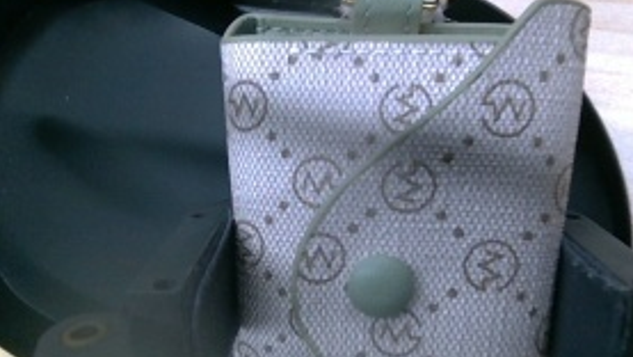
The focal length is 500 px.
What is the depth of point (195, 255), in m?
0.075
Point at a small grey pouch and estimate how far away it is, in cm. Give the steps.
Pixel: (398, 264)
Endpoints: (238, 226), (561, 226)
Apparent size = 561 - 238 = 323 px
Real size: about 4.9 cm
Depth = focal length * real size / apparent size = 500 * 4.9 / 323 = 7.6 cm
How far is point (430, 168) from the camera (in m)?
0.071
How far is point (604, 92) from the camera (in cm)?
12.9
